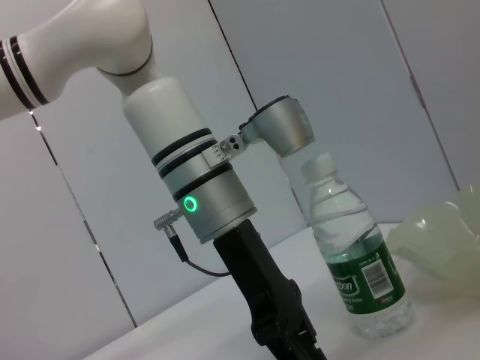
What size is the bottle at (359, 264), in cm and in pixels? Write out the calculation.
Real size ≈ 17.6 cm
Endpoints: (314, 158), (390, 334)
Size in the image = √((390 − 314)² + (334 − 158)²) = 192 px
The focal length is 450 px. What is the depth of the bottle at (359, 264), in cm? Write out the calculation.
Depth = focal length × real size / size in the image = 450 × 17.6 / 192 = 41.3 cm
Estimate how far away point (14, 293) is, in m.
0.754
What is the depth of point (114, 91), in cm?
84.4
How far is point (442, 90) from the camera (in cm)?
56.5
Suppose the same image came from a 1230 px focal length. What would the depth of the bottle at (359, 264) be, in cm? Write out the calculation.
Depth = focal length × real size / size in the image = 1230 × 17.6 / 192 = 112.8 cm
